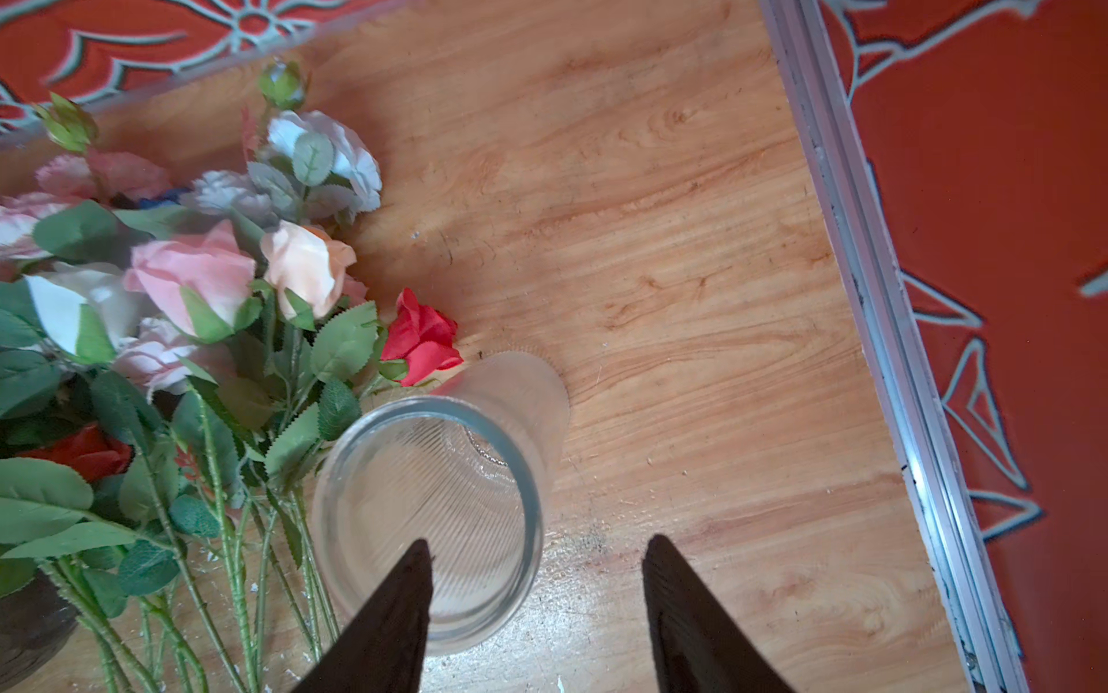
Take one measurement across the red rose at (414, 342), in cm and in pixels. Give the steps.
Real size: about 4.7 cm
Edges: (390, 325), (448, 368)
Size in pixels = sqrt((448 - 390)^2 + (368 - 325)^2) = 72 px
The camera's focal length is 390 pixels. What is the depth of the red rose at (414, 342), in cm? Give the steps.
Depth = focal length * real size / size in pixels = 390 * 4.7 / 72 = 25.5 cm
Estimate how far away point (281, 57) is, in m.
0.334
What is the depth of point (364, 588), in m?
0.117
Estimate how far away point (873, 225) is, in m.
0.340
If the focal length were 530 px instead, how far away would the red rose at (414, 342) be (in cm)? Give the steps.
Depth = focal length * real size / size in pixels = 530 * 4.7 / 72 = 34.6 cm
